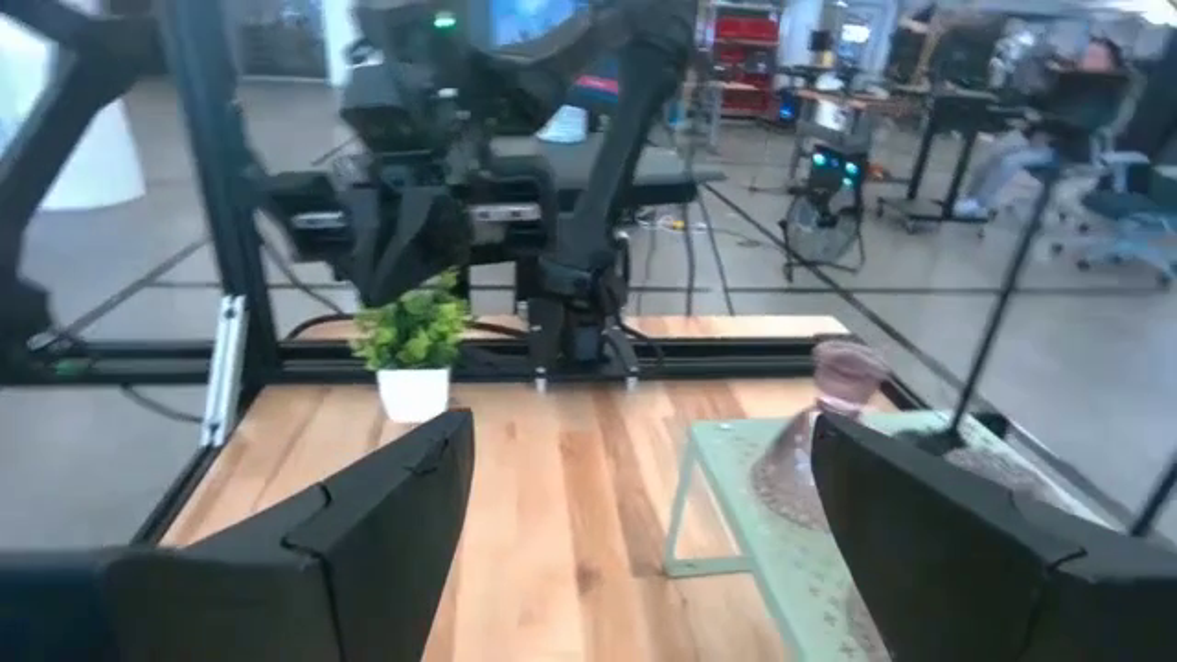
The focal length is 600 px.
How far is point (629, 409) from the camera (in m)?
0.658
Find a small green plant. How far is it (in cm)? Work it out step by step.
Location: (411, 330)
Opposite edges: (362, 358), (467, 309)
Span in pixels = sqrt((467 - 362)^2 + (358 - 309)^2) = 116 px
Actual span: about 10.8 cm
Depth = focal length * actual span / span in pixels = 600 * 10.8 / 116 = 55.9 cm
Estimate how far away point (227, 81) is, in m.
0.528
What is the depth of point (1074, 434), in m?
2.170
